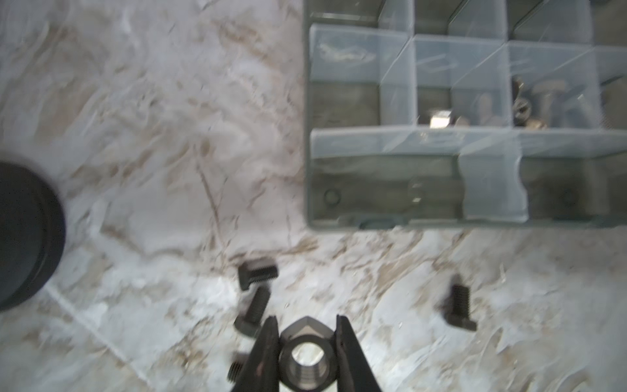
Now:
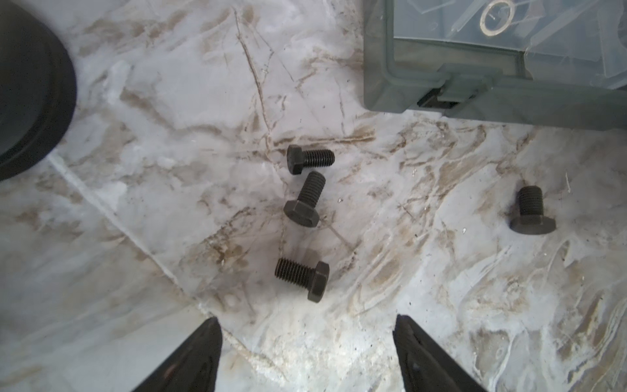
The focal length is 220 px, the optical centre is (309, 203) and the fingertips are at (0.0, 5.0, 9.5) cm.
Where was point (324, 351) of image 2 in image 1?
out of view
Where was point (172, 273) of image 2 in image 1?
[146, 376]
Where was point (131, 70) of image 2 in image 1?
[108, 207]
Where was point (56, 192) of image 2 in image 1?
[52, 315]
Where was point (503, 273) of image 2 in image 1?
[437, 361]
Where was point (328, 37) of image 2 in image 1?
[276, 158]
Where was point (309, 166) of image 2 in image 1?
[255, 282]
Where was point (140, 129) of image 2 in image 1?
[117, 256]
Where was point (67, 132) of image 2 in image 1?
[59, 264]
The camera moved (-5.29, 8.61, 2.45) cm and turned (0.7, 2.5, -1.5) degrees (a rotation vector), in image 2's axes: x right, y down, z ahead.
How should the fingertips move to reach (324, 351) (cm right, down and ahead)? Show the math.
Same point in image 1: out of view, so can't triangulate
Depth ≈ 15.3 cm
Right of the camera ≈ 1.0 cm
Down from the camera ≈ 9.7 cm
Offset = (right, down, depth) - fingertips = (1.0, 9.7, 15.3) - (0.0, 5.0, 9.5) = (1.0, 4.7, 5.8) cm
Is that point where the fingertips would close? no
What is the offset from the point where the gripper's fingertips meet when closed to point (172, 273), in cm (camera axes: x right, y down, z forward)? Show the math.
Same point in image 1: (146, 376)
Lens distortion: small, but non-square pixels can throw off triangulation
Depth ≈ 14.5 cm
Right of the camera ≈ -9.0 cm
Down from the camera ≈ 4.3 cm
Offset = (right, down, depth) - fingertips = (-9.0, 4.3, 14.5) - (0.0, 5.0, 9.5) = (-9.0, -0.7, 5.0) cm
Is that point where the fingertips would close? no
